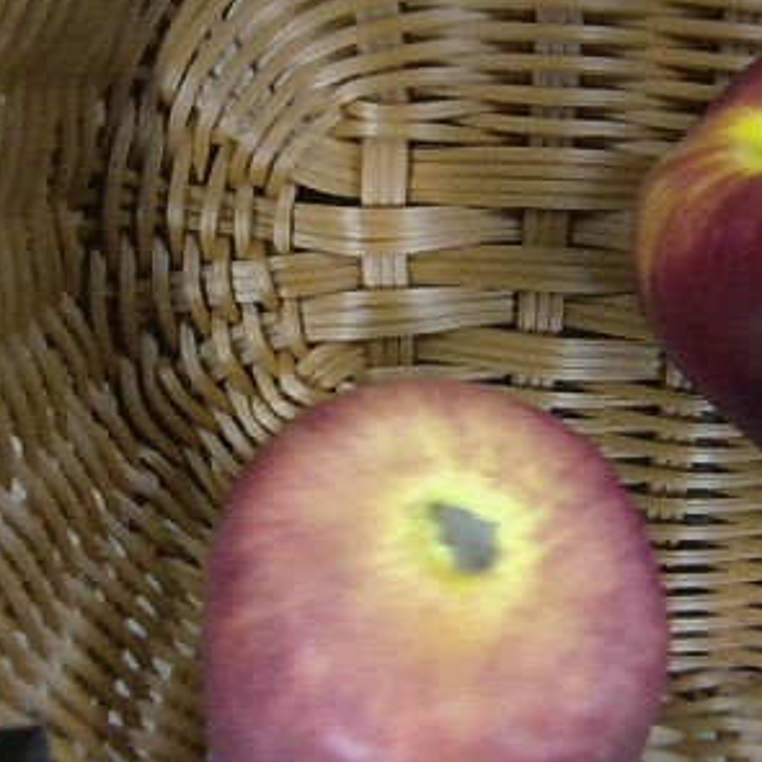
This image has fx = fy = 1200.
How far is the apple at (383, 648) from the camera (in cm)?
17.5
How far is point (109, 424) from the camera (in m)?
0.222
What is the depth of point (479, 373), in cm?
22.6
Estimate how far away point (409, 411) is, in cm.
18.2
